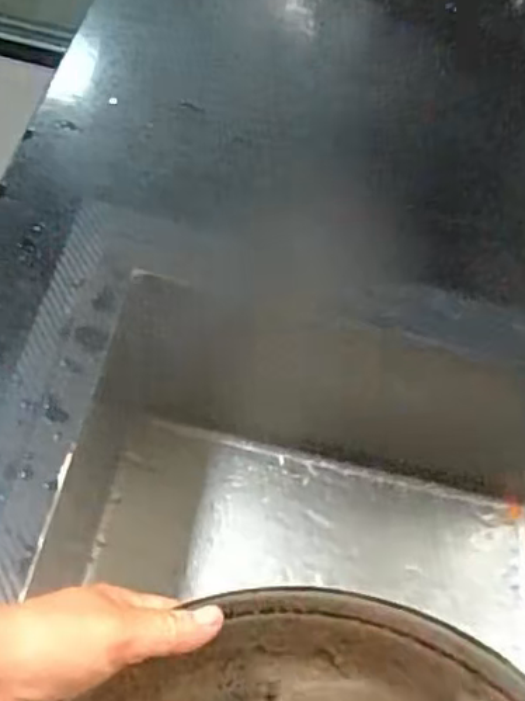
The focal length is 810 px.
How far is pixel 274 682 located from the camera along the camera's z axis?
1.461 ft

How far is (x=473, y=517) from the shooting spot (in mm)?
667

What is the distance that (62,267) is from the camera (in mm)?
522

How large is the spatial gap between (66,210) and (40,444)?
17.8 centimetres

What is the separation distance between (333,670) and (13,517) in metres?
0.19

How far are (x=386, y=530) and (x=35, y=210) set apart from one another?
0.36m

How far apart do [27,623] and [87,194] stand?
307 millimetres

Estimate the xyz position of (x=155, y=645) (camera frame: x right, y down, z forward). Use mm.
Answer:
(-50, 132, 382)

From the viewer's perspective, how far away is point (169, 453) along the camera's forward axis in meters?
0.65

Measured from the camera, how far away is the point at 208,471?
647 mm

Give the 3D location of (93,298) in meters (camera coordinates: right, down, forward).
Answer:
(-0.109, -0.035, 0.515)

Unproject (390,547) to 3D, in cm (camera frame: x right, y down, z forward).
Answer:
(9.7, 14.8, 64.8)

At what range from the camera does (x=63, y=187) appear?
0.56 meters

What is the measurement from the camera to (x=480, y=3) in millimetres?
928

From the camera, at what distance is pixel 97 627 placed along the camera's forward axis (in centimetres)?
36.5

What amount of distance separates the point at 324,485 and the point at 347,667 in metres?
0.22

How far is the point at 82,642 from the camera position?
1.188 ft
